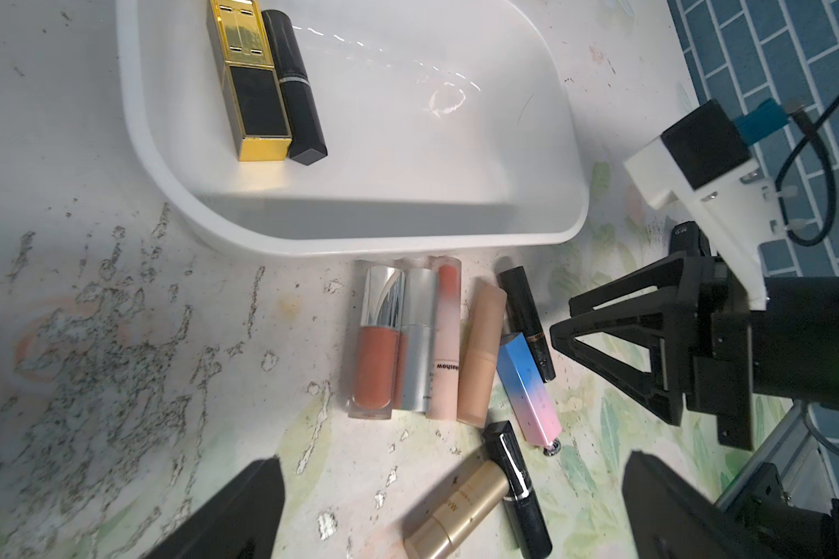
1. Coming at the round black lipstick at 293,85 from the same side as the black tube at 517,483: is that the left or right in the camera image?
Right
2. Which side of the photo, top or bottom, should a crop start from so that the coral gloss disappears before the round black lipstick at 293,85?
Bottom
3. From the camera's viewpoint, should the gold-and-black square lipstick at 249,74 be moved right or left to close the sideways gap to the pale pink tube at 446,336?
Right
4. To stop the gold tube at 462,511 from being pushed sideways into the gold-and-black square lipstick at 249,74, which side of the gold tube at 462,511 should a stopper go on, left or right, as the camera sees it?
Left
5. To approach the blue-to-pink square tube at 528,391 from its side facing toward the gripper, should you come in from the right or left, in the camera's view?
Left
6. If you scanned the image starting at its right edge, which would you reach last, the black tube at 517,483 or the coral gloss?
The coral gloss
